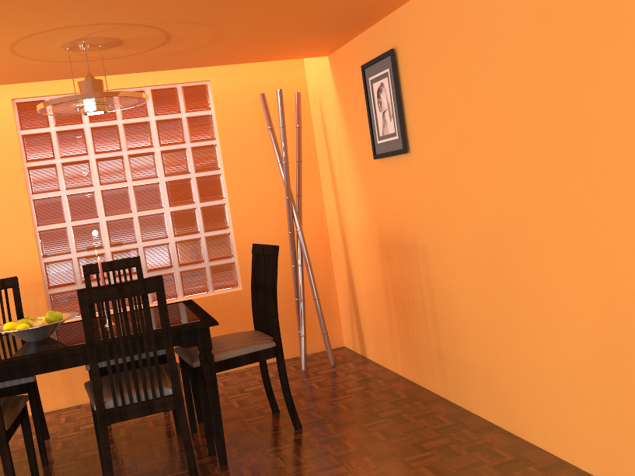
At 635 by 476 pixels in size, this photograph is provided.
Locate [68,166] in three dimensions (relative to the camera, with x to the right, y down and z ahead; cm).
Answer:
(-138, -40, 379)

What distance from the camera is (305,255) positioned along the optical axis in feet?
12.8

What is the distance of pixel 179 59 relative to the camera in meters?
3.29

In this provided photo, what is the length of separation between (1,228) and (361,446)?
2.29 meters

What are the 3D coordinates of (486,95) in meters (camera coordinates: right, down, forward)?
(0.59, -0.49, 2.40)

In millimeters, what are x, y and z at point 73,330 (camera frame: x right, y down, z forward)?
(-1010, 383, 2843)

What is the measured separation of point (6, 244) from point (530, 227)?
2764 millimetres

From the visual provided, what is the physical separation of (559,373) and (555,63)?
99cm

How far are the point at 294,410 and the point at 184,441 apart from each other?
660 millimetres

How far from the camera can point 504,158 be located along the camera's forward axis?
236 cm

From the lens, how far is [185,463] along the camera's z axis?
275cm

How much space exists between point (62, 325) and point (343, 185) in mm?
1676

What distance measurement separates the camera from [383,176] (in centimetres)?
334

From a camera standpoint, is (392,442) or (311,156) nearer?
(392,442)

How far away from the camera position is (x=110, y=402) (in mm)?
2346

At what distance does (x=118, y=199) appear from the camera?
3.89 m

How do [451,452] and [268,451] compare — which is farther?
[268,451]

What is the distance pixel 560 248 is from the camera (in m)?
2.15

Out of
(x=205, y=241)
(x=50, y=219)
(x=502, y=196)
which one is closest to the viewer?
(x=502, y=196)

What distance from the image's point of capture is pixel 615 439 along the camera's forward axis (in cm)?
206

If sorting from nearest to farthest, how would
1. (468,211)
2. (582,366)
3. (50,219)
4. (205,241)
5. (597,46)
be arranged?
1. (597,46)
2. (582,366)
3. (468,211)
4. (50,219)
5. (205,241)

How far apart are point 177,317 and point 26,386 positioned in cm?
74

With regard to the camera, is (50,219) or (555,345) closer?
(555,345)
